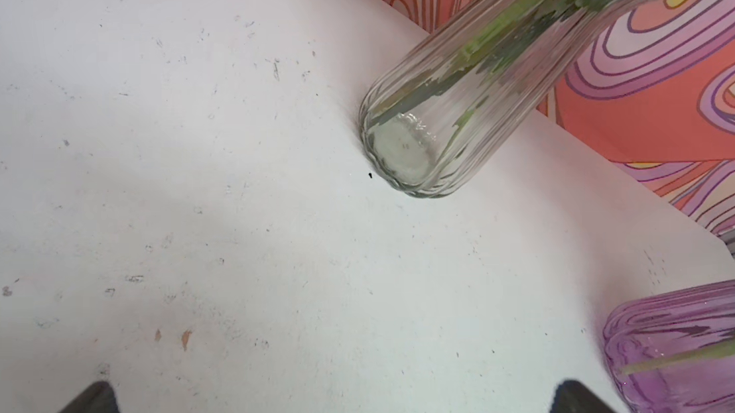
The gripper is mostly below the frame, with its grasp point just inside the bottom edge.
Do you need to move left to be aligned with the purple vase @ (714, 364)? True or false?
false
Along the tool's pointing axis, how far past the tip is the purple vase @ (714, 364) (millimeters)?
Something like 159 mm.
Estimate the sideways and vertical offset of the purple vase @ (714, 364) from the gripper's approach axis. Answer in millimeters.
It's 273 mm to the right and 180 mm down in the gripper's frame.
